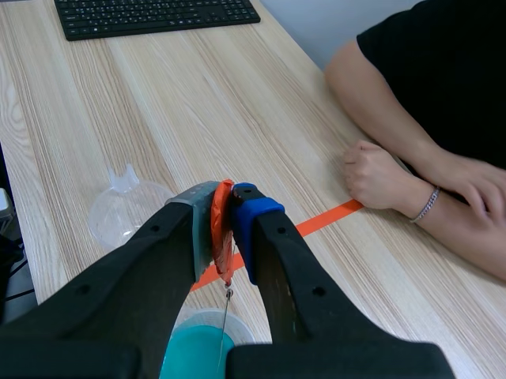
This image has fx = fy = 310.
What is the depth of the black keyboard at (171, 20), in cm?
63.7
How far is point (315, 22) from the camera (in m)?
0.812
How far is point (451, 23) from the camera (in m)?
0.430
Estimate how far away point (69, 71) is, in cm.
53.4
